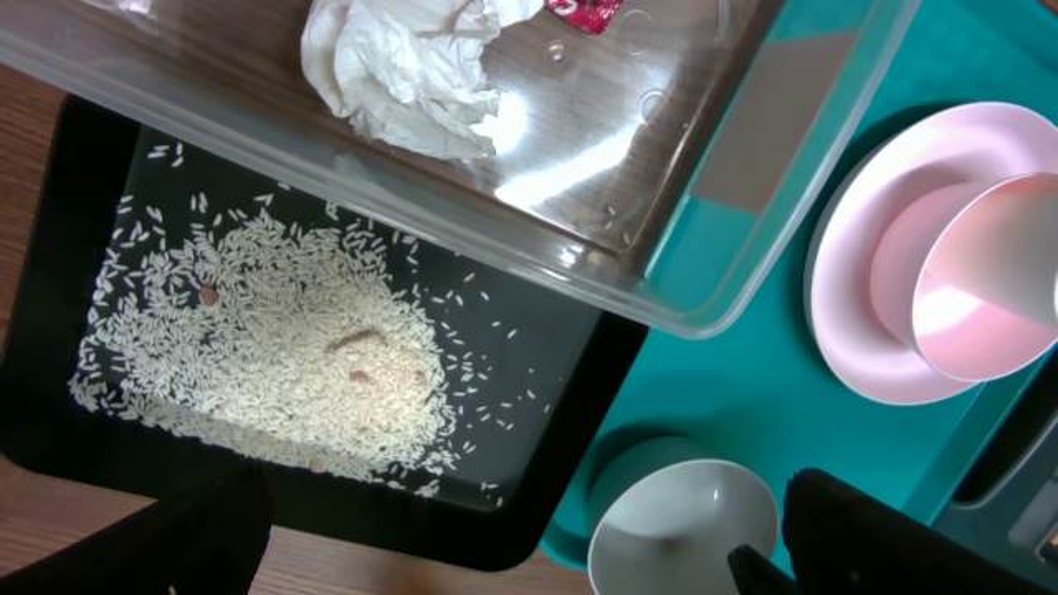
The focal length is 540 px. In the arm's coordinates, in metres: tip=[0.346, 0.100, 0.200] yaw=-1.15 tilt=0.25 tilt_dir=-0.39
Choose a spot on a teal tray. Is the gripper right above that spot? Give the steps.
Teal tray: pixel (739, 389)
Spot straight below the gripper: (460, 256)
Offset right in the picture ≈ 0.176 m
Offset up in the picture ≈ -0.092 m
Picture right, in the arm's axes = (cos(yaw), sin(yaw)) = (cos(-1.15), sin(-1.15)) = (0.408, -0.913)
Picture up, in the arm's axes = (-sin(yaw), cos(yaw)) = (0.913, 0.408)
Move = offset right × picture right + offset up × picture up = 0.176 × (0.408, -0.913) + (-0.092) × (0.913, 0.408) = (-0.012, -0.198) m
Goal = tip + move = (0.346, 0.100) + (-0.012, -0.198) = (0.334, -0.098) m
Length of the move = √((-0.012)² + (-0.198)²) = 0.198 m
Lined up (within 0.02 m)? 0.198 ≥ 0.02, so no
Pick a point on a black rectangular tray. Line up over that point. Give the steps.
Black rectangular tray: pixel (75, 445)
Spot straight below the gripper: (460, 256)
Offset right in the picture ≈ -0.202 m
Offset up in the picture ≈ -0.094 m
Picture right, in the arm's axes = (cos(yaw), sin(yaw)) = (cos(-1.15), sin(-1.15)) = (0.408, -0.913)
Picture up, in the arm's axes = (-sin(yaw), cos(yaw)) = (0.913, 0.408)
Move = offset right × picture right + offset up × picture up = -0.202 × (0.408, -0.913) + (-0.094) × (0.913, 0.408) = (-0.168, 0.146) m
Goal = tip + move = (0.346, 0.100) + (-0.168, 0.146) = (0.178, 0.246) m
Length of the move = √((-0.168)² + 0.146²) = 0.223 m
Lined up already (within 0.02 m)? 0.223 ≥ 0.02, so no
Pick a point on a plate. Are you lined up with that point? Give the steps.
Plate: pixel (982, 141)
Spot straight below the gripper: (460, 256)
Offset right in the picture ≈ 0.299 m
Offset up in the picture ≈ 0.063 m
Picture right, in the arm's axes = (cos(yaw), sin(yaw)) = (cos(-1.15), sin(-1.15)) = (0.408, -0.913)
Picture up, in the arm's axes = (-sin(yaw), cos(yaw)) = (0.913, 0.408)
Move = offset right × picture right + offset up × picture up = 0.299 × (0.408, -0.913) + 0.063 × (0.913, 0.408) = (0.180, -0.247) m
Goal = tip + move = (0.346, 0.100) + (0.180, -0.247) = (0.526, -0.147) m
Length of the move = √(0.180² + (-0.247)²) = 0.306 m
Lined up (within 0.02 m)? 0.306 ≥ 0.02, so no
